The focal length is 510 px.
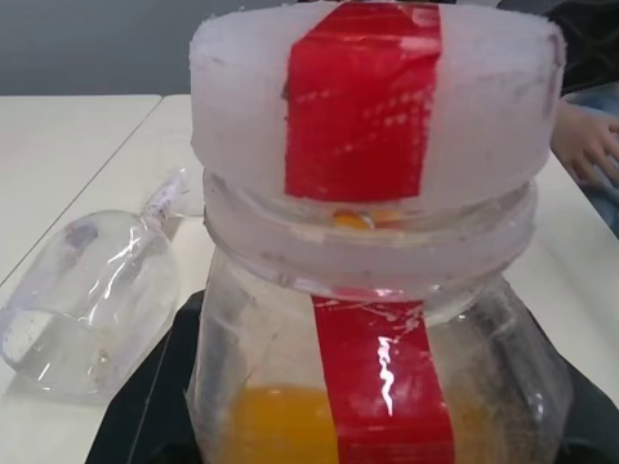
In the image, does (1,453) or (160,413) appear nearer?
(160,413)

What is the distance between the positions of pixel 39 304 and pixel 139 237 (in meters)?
0.064

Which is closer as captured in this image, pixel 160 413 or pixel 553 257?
pixel 160 413

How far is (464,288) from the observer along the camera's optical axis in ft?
0.206

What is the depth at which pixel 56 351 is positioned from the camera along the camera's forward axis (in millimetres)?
268

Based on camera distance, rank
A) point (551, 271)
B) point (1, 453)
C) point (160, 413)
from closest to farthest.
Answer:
point (160, 413), point (1, 453), point (551, 271)

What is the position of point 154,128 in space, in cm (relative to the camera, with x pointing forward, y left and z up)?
(55.6, 16.9, 11.3)

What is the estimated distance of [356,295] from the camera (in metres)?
0.061

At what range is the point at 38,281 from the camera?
0.233 meters

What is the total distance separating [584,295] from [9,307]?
1.028 ft

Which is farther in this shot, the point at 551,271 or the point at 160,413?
the point at 551,271

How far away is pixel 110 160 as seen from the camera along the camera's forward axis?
19.36 inches

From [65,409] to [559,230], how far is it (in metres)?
0.337

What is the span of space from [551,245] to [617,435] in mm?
319

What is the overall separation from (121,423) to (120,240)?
21.8 cm

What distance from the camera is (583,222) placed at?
1.240 feet

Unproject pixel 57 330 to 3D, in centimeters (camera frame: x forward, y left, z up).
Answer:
(27.6, 14.0, -5.5)

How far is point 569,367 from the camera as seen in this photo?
70 millimetres

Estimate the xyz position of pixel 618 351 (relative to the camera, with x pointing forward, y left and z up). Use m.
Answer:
(0.272, -0.164, -0.064)

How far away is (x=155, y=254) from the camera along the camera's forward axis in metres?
0.283

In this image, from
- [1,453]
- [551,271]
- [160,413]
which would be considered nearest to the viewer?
[160,413]

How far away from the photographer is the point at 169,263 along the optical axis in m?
0.296

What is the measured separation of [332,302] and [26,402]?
249 mm
